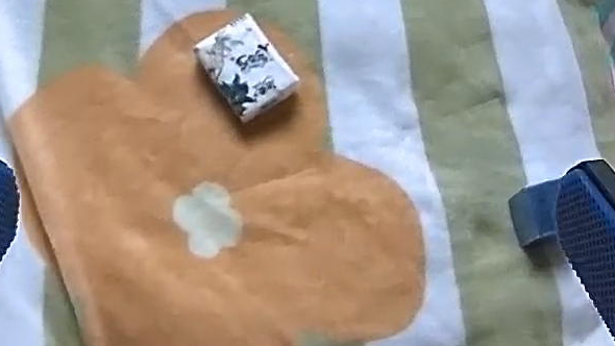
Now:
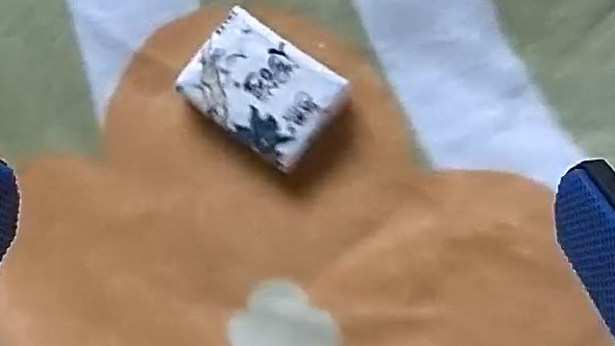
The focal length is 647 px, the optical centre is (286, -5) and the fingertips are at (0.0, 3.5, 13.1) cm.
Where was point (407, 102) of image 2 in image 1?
[332, 107]
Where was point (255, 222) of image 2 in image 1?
[214, 145]
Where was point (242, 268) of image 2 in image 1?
[196, 170]
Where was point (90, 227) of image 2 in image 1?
[112, 115]
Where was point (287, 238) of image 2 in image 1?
[229, 161]
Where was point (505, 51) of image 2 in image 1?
[408, 99]
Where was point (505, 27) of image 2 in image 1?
[413, 84]
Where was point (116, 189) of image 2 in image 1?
[135, 98]
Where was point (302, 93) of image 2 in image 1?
[270, 76]
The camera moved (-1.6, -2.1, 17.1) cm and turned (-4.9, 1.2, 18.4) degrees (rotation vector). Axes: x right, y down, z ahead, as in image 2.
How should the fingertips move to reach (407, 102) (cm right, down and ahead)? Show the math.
Same point in image 1: (332, 107)
Lens distortion: small
Corrected for the turn = (332, 107) rotated by (4.9, -1.2, -18.4) degrees = (342, 34)
Disparity in y = 34 − 102 = -68 px
Pixels from centre = 34 − (-5) = 39 px
Depth = (focal length × move down − pixels from centre × move ahead) / disparity = (647 × (-2.1) − 39 × 17.1) / (-68) = (-1358.7 − 666.9) / (-68) = -2025.6 / (-68) = 29.8 cm
Right of the camera ≈ 5.7 cm
Down from the camera ≈ 5.1 cm
From the fingertips = (right, down, depth) − fingertips = (5.7, 5.1, 29.8) − (0.0, 3.5, 13.1) = (5.7, 1.6, 16.7) cm
Between the fingers? no
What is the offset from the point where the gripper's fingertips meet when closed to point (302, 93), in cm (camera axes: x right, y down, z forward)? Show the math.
Same point in image 1: (270, 76)
Lens distortion: small
Corrected for the turn = (270, 76) rotated by (4.9, -1.2, -18.4) degrees = (274, 24)
Disparity in y = 24 − 93 = -69 px
Pixels from centre = 24 − (-5) = 29 px
Depth = (focal length × move down − pixels from centre × move ahead) / disparity = (647 × (-2.1) − 29 × 17.1) / (-69) = (-1358.7 − 495.9) / (-69) = -1854.6 / (-69) = 26.9 cm
Right of the camera = (x − centre x) × depth / focal length = (302 − 286) × 26.9 / 647 = 0.7 cm
Down from the camera = (y − centre y) × depth / focal length = (93 − (-5)) × 26.9 / 647 = 4.1 cm
From the fingertips = (right, down, depth) − fingertips = (0.7, 4.1, 26.9) − (0.0, 3.5, 13.1) = (0.7, 0.6, 13.8) cm
Between the fingers? no
